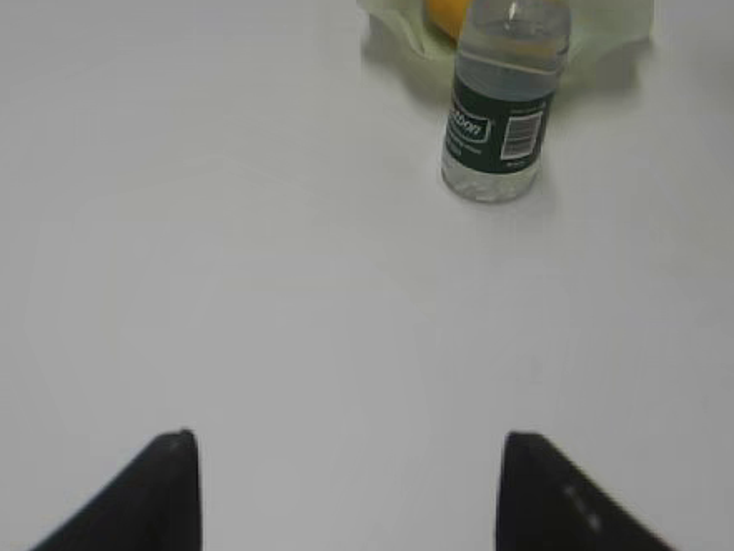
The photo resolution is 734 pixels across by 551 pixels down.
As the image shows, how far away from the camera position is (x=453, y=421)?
398mm

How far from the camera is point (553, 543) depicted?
0.10 meters

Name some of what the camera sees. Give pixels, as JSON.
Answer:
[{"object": "upright water bottle", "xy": [508, 85]}]

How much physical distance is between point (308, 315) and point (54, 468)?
0.15 metres

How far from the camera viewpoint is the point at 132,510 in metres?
0.09

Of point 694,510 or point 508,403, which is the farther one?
point 508,403

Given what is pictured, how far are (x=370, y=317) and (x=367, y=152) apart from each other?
0.447 feet

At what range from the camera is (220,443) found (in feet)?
1.26

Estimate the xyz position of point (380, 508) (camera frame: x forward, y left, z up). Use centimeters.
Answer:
(36.6, -0.6, -10.4)

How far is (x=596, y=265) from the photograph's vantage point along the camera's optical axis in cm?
47.1

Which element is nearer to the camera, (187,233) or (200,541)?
(200,541)

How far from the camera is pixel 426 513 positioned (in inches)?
14.40

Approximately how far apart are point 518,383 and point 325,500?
11.5cm

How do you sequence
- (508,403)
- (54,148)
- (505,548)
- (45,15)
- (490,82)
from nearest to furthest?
(505,548), (508,403), (490,82), (54,148), (45,15)

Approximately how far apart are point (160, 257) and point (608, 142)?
0.30m

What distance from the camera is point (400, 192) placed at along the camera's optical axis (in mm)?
504

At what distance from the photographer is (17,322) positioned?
42.5cm

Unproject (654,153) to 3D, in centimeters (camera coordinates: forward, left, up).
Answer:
(53.9, -18.5, 7.8)
